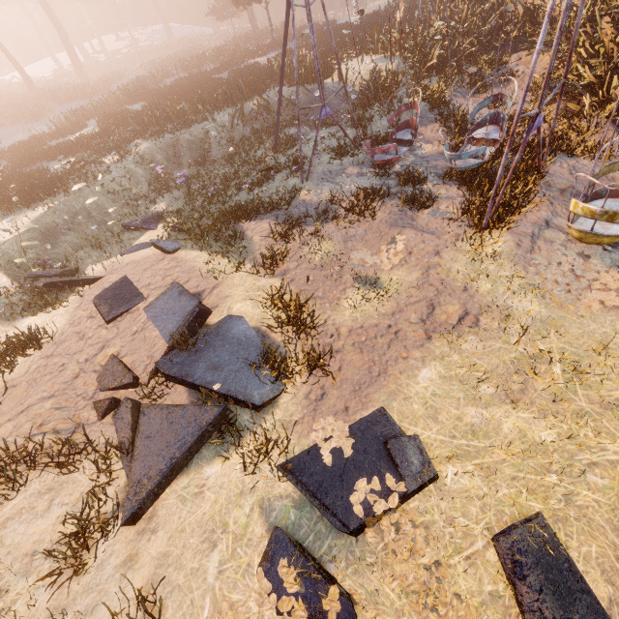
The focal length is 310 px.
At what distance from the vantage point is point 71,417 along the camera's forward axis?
570 centimetres

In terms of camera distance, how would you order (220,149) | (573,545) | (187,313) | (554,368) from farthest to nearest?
(220,149) → (187,313) → (554,368) → (573,545)

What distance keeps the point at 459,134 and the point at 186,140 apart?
11641mm

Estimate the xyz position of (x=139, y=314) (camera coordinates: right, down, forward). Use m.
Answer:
(-4.10, 0.13, 7.47)

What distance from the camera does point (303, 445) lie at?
4.50 meters

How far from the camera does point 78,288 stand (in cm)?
895

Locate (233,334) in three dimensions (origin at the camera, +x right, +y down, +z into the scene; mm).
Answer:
(-1527, 496, 6227)

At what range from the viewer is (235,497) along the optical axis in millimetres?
4219

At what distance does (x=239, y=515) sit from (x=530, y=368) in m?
4.56

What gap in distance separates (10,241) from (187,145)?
8.00 meters

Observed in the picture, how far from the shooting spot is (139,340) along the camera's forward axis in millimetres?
6828

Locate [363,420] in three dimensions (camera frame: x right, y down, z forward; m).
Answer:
(0.79, 1.63, 4.55)

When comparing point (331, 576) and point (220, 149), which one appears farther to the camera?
point (220, 149)

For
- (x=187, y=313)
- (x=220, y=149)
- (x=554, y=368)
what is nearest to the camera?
(x=554, y=368)

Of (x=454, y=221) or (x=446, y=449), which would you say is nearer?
(x=446, y=449)

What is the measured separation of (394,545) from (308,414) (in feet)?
6.37

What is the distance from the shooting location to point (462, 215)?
7.42 m

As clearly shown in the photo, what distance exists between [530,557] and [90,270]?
459 inches

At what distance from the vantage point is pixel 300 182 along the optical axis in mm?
10539

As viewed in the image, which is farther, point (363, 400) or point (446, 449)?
point (363, 400)

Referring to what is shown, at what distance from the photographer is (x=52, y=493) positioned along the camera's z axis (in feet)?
15.2

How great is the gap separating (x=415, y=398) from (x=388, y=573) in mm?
2100

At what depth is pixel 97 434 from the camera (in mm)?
5402
